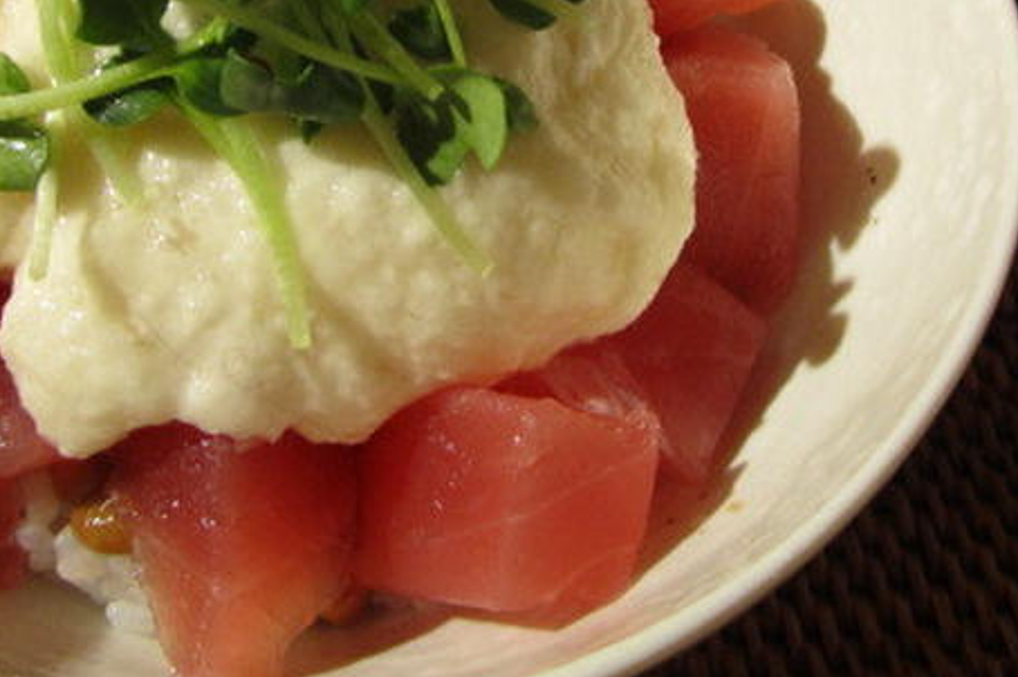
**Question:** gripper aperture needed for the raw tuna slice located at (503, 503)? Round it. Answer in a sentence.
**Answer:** A gripper closing on the raw tuna slice located at (503, 503) needs an opening of about 3 centimetres.

